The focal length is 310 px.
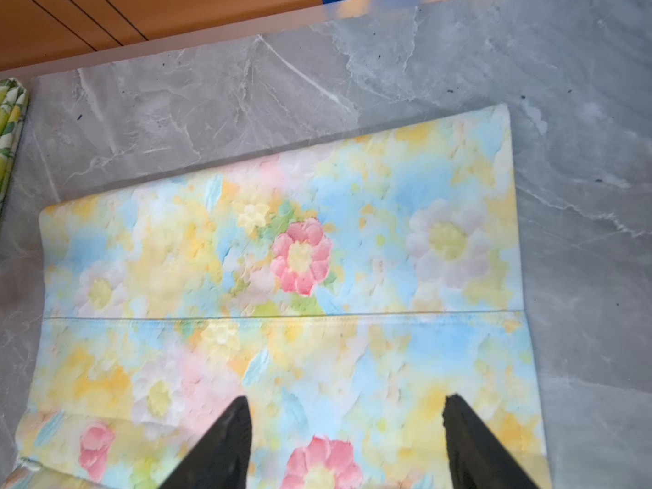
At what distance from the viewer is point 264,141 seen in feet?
0.82

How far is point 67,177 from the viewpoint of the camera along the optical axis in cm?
31.2

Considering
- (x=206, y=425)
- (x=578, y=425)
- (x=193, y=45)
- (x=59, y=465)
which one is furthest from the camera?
(x=193, y=45)

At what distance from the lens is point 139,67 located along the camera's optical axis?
30.9 cm

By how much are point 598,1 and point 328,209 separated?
22.0cm

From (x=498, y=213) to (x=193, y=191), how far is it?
21.7 cm

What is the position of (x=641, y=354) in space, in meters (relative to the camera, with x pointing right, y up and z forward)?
(0.164, -0.053, 0.150)

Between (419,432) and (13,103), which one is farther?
(13,103)

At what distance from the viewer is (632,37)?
6.92 inches

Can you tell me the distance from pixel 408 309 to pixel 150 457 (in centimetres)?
19.7

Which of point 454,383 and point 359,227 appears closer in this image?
point 454,383

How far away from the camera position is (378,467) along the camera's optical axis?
181 millimetres

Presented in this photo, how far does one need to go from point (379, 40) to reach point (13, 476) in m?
0.42

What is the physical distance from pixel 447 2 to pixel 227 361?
0.950 ft

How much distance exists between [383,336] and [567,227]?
0.410 feet

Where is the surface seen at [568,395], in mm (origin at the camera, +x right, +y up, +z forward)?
(129, -75, 157)

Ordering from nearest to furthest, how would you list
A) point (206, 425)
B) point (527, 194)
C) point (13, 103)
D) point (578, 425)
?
point (578, 425), point (527, 194), point (206, 425), point (13, 103)

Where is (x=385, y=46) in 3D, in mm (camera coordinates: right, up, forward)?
(46, 143, 230)

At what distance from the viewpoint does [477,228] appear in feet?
0.61

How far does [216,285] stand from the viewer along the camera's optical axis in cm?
23.7

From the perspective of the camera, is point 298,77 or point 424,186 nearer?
point 424,186

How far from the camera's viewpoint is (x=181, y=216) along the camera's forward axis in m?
0.25

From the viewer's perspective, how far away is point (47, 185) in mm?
318
